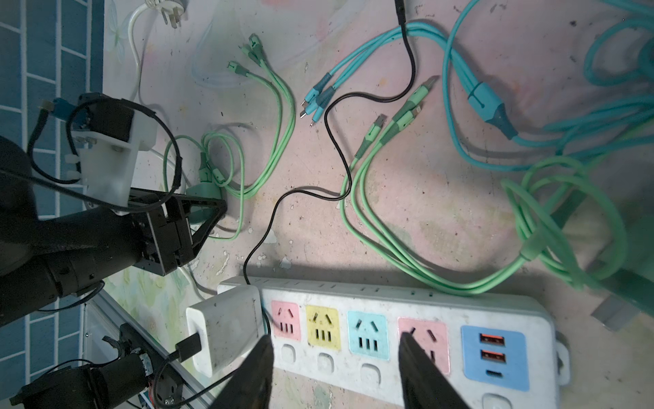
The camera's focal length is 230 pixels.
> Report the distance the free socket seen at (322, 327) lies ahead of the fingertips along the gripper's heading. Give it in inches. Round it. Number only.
3
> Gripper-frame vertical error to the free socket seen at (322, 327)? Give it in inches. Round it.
down: 4
